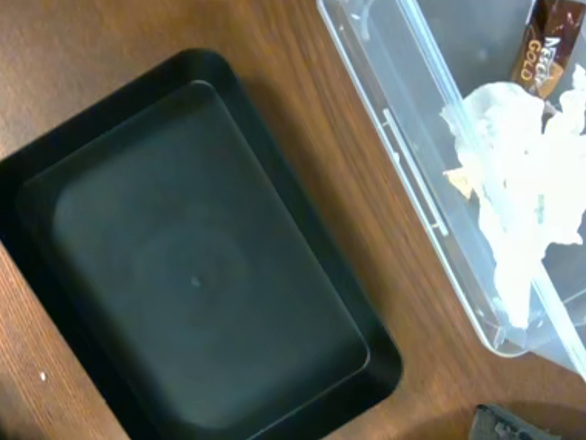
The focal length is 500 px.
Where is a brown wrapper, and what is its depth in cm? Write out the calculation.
Pixel: (548, 50)
Edges: (521, 38), (571, 53)
Apparent size = √((571 - 521)² + (53 - 38)²) = 52 px
Real size ≈ 3.5 cm
Depth = focal length × real size / apparent size = 500 × 3.5 / 52 = 33.7 cm
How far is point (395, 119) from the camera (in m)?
0.37
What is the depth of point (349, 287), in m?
0.37
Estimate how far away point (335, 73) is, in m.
0.37
